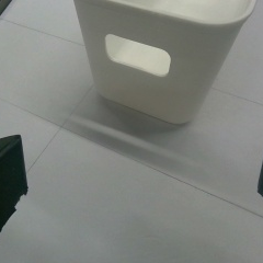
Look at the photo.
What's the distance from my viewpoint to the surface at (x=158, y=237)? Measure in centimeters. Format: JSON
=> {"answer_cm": 14.9}
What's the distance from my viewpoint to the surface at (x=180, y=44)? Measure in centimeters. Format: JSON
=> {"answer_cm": 12.1}
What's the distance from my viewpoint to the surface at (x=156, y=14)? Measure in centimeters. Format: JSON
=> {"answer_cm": 11.2}
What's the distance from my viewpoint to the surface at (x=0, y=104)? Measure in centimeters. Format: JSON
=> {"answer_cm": 20.2}
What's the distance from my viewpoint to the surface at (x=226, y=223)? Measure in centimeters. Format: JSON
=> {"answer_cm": 15.4}
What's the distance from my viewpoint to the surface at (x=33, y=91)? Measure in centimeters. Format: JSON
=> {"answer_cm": 21.0}
